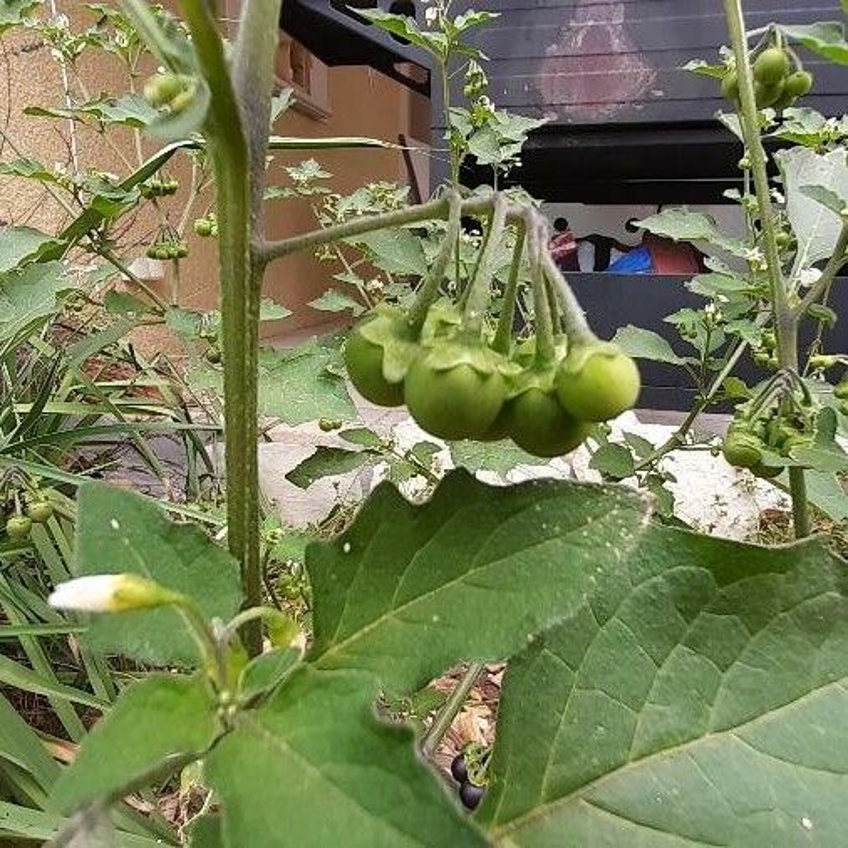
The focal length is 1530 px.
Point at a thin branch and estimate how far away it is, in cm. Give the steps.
Location: (376, 223)
Edge pixels: (255, 250), (520, 206)
Size in pixels = √((520 − 255)² + (250 − 206)²) = 269 px
Real size ≈ 2.2 cm
Depth = focal length × real size ÷ size in pixels = 1530 × 2.2 ÷ 269 = 12.5 cm
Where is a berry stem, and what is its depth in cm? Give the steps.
Location: (540, 294)
Edge pixels: (532, 212), (545, 366)
Size in pixels = √((545 − 532)² + (366 − 212)²) = 155 px
Real size ≈ 1.3 cm
Depth = focal length × real size ÷ size in pixels = 1530 × 1.3 ÷ 155 = 12.8 cm
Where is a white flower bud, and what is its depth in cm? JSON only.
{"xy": [109, 594], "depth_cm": 10.9}
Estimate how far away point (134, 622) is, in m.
0.129
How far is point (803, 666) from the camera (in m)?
0.132
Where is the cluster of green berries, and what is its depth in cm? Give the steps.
Location: (490, 384)
Edge pixels: (346, 361), (630, 408)
Size in pixels = √((630 − 346)² + (408 − 361)²) = 288 px
Real size ≈ 2.4 cm
Depth = focal length × real size ÷ size in pixels = 1530 × 2.4 ÷ 288 = 12.8 cm
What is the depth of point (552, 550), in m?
0.123
